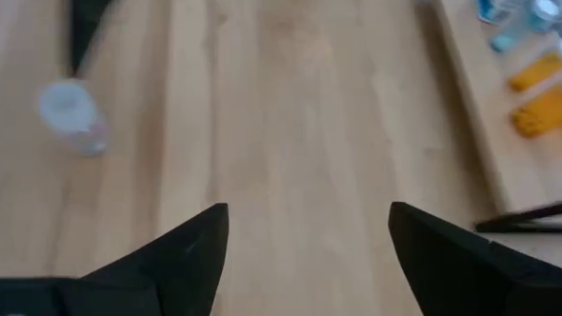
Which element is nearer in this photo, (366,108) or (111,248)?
(111,248)

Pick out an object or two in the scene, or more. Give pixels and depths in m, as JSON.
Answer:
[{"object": "pale bottle", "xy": [72, 116], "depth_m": 0.213}]

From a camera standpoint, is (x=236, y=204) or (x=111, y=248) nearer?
(x=111, y=248)

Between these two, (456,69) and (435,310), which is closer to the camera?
(435,310)

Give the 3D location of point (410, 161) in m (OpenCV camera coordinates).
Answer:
(0.143, 0.004, 0.343)

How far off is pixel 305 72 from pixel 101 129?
0.706 ft

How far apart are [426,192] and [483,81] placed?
0.151 meters

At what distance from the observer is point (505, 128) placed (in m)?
0.337

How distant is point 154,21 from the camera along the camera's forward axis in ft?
1.069

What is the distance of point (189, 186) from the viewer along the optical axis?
268 mm

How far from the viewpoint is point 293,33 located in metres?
0.371

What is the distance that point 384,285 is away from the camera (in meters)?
0.279

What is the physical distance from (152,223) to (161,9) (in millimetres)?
232

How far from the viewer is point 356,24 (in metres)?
0.407

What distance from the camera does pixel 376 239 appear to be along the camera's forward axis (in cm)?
29.5

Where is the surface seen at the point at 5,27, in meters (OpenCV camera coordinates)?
(-0.253, -0.120, 0.280)

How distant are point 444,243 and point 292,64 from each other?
1.004 ft

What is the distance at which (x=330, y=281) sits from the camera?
268 mm
